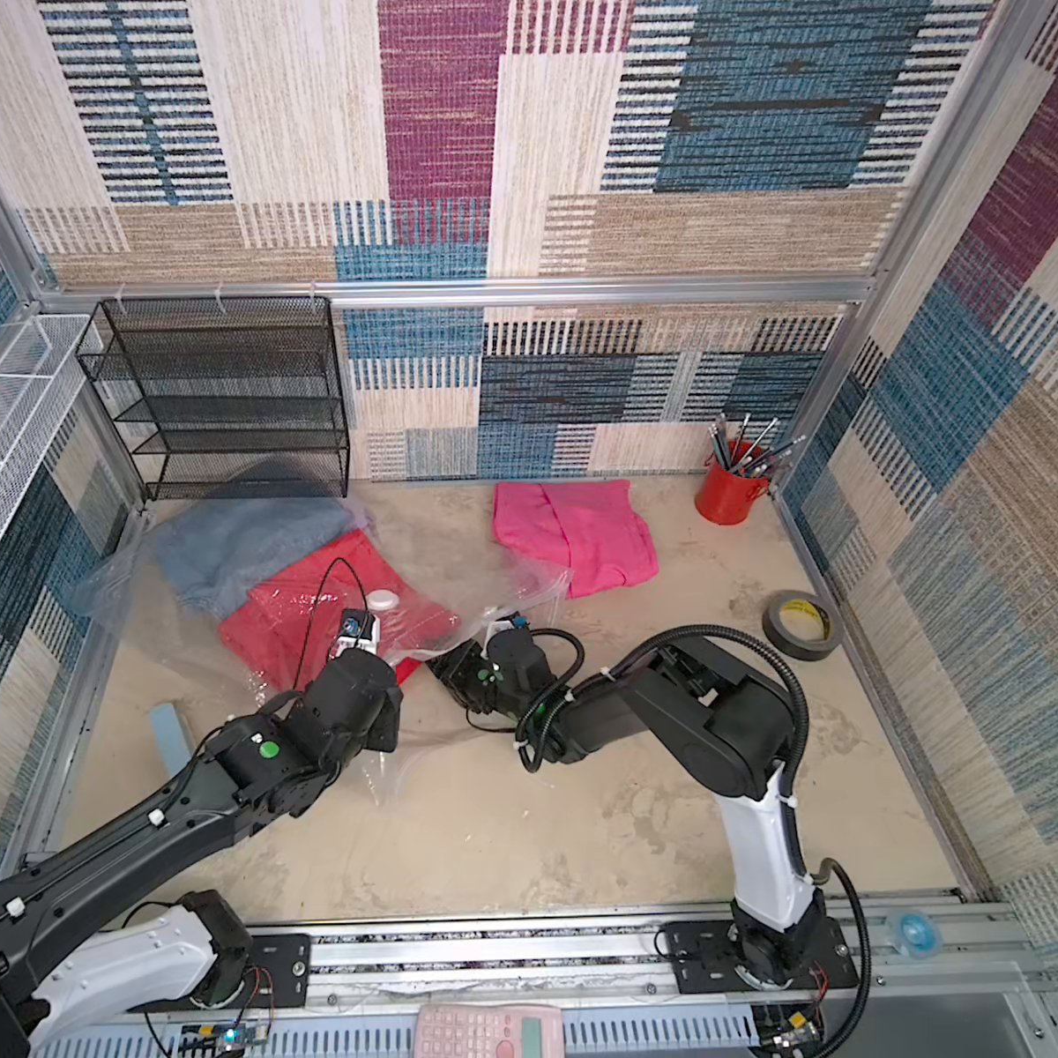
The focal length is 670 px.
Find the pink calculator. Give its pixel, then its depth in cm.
(445, 1030), 70.2 cm
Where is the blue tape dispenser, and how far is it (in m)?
(920, 934), 0.771 m
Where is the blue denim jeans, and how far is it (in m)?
(216, 550), 1.050 m
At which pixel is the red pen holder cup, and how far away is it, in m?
(736, 474), 1.073 m
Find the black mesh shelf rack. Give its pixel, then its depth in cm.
(208, 396), 111.5 cm
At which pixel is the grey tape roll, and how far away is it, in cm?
(800, 616), 103.4 cm
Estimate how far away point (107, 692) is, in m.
0.98
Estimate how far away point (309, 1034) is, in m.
0.72
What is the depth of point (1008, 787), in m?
0.78
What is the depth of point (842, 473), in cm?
107.3
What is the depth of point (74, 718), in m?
1.01
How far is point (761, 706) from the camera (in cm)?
55.7
